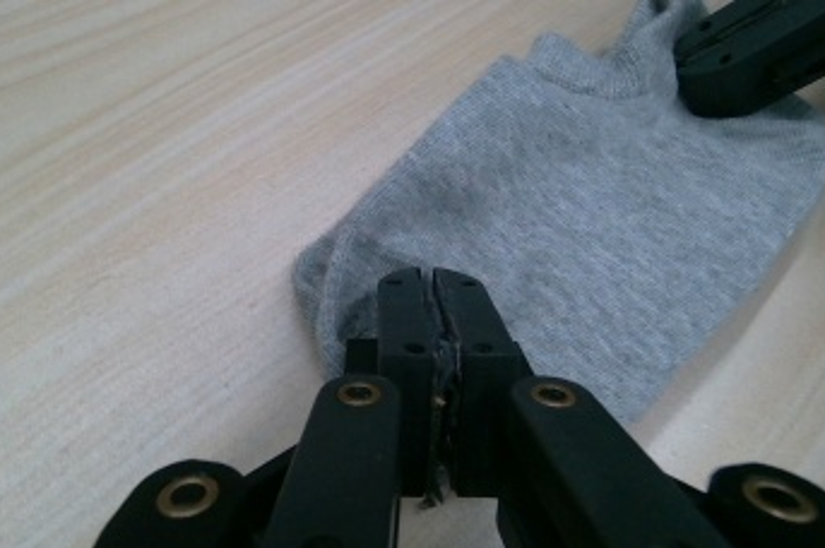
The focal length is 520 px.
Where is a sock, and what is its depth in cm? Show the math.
Location: (607, 227)
Opposite edges: (442, 116), (685, 359)
Size in pixels = sqrt((685 - 442)^2 + (359 - 116)^2) = 344 px
Actual size ≈ 8.2 cm
Depth = focal length * actual size / size in pixels = 520 * 8.2 / 344 = 12.4 cm
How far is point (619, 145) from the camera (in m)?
0.144
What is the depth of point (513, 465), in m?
0.070
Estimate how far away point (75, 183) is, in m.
0.130
